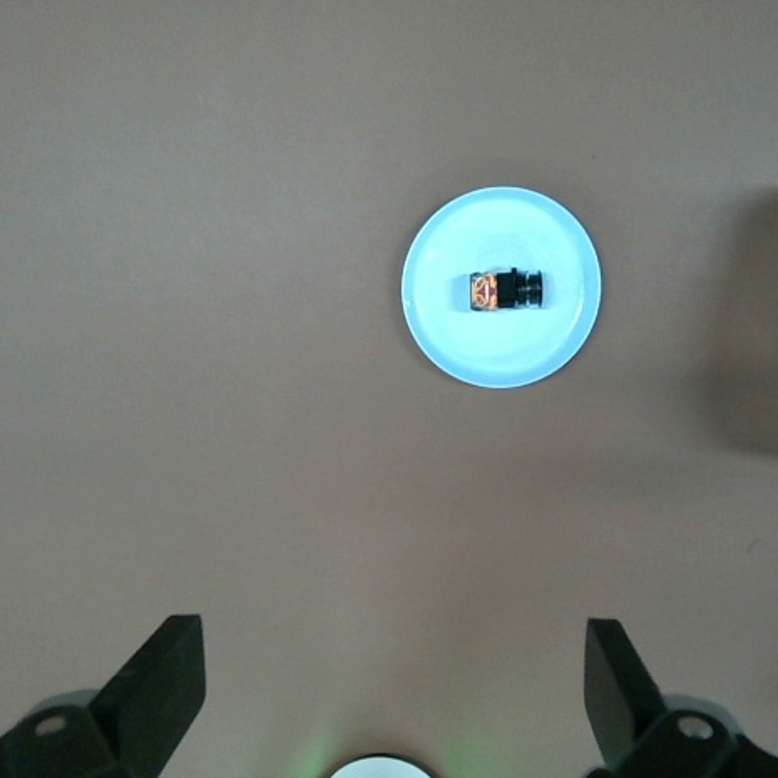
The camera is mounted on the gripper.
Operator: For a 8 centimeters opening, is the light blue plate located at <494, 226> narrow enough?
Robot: no
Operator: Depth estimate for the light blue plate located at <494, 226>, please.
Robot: 607 millimeters
